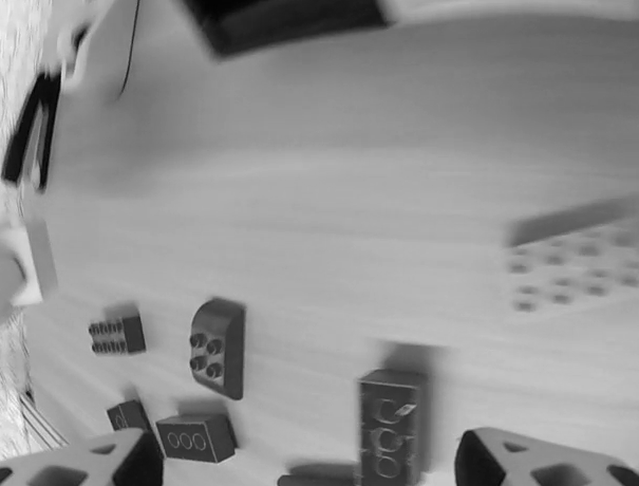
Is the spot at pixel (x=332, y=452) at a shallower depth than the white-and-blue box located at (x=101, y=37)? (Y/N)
Y.
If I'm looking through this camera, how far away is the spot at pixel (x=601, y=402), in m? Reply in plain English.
I'd say 0.163 m.
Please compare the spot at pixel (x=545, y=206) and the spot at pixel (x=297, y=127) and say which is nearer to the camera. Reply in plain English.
The spot at pixel (x=545, y=206) is nearer the lens.
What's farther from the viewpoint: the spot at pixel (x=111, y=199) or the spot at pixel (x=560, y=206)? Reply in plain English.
My answer is the spot at pixel (x=111, y=199).
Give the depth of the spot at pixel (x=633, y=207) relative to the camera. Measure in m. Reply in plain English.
Roughly 0.156 m.
